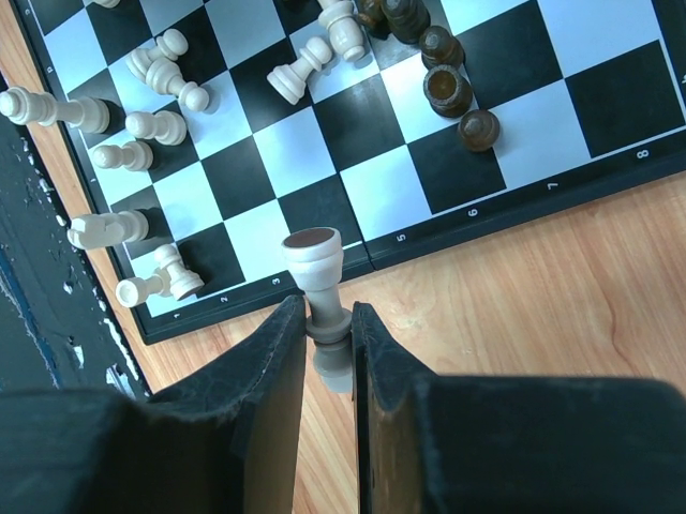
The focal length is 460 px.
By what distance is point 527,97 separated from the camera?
174mm

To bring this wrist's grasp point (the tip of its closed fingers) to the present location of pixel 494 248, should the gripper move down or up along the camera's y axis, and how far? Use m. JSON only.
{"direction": "up", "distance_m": 0.021}

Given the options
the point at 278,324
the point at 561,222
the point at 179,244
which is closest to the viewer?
the point at 278,324

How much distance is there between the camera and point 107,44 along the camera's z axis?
23.0 cm

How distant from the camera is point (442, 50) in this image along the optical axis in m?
0.160

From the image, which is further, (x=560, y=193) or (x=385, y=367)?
(x=560, y=193)

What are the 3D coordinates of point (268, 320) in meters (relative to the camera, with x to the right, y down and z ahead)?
(-0.019, 0.017, 0.120)

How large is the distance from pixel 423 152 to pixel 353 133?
0.032 meters

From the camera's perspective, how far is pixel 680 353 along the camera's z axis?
186 mm

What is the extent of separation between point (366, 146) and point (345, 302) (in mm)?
78

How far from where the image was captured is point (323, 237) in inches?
5.30

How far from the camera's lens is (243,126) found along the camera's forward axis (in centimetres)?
21.3

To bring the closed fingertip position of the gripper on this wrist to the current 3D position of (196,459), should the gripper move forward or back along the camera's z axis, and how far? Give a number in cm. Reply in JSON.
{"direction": "back", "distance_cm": 10.0}

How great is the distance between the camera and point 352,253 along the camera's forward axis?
0.681 feet

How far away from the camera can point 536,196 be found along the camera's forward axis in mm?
179

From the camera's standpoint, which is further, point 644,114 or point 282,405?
point 644,114

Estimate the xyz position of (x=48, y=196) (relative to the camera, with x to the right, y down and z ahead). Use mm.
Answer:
(-181, -37, 283)

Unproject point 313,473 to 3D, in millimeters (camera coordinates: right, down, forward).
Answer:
(-16, 120, 254)

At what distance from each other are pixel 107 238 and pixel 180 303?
0.049 metres

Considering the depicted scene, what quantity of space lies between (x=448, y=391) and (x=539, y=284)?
0.601ft

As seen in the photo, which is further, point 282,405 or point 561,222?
point 561,222

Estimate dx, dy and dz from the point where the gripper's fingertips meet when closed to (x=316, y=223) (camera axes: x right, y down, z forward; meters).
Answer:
(-0.007, -0.033, 0.061)

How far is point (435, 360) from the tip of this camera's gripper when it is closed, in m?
0.092

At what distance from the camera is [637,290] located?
18.7 centimetres

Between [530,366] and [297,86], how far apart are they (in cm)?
16.0

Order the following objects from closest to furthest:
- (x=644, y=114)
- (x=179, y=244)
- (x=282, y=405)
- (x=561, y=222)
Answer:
(x=282, y=405) < (x=644, y=114) < (x=561, y=222) < (x=179, y=244)

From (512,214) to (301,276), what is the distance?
0.321 feet
